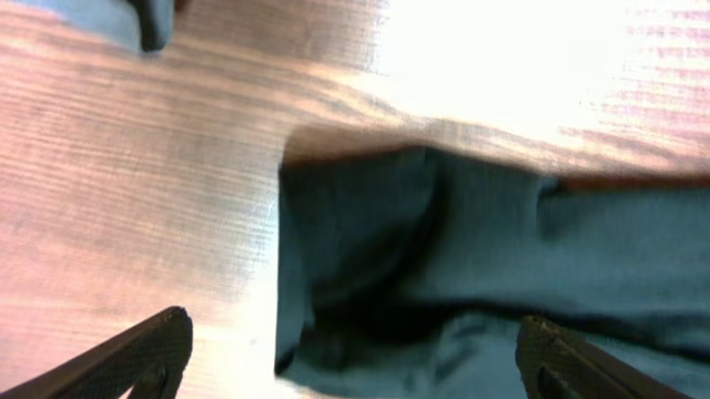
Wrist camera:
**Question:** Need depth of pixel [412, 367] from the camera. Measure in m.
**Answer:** Its depth is about 0.215 m.

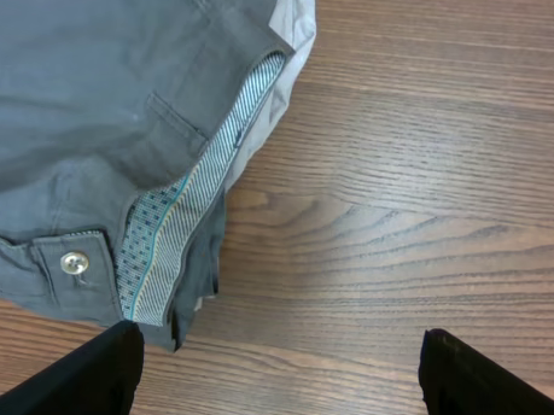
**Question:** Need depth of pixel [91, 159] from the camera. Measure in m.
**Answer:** Its depth is about 0.219 m.

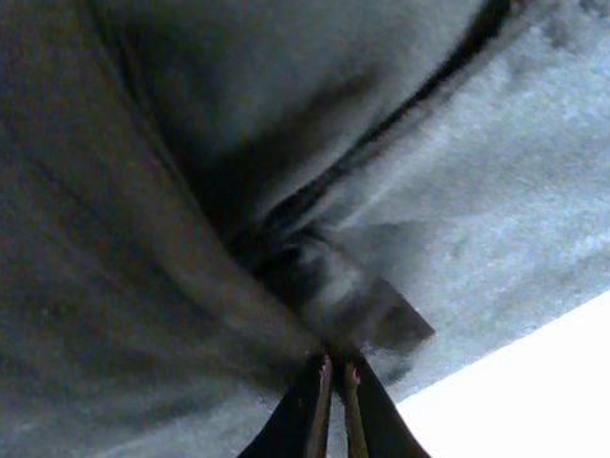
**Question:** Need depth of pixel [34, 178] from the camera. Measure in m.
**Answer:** Its depth is about 0.079 m.

